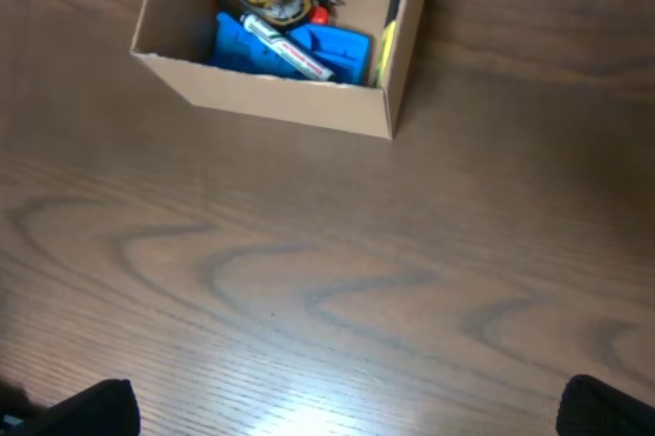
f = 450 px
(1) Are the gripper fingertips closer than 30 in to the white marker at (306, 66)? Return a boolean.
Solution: true
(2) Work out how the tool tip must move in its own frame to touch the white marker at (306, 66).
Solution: left 1.3 in, up 2.1 in, forward 12.5 in
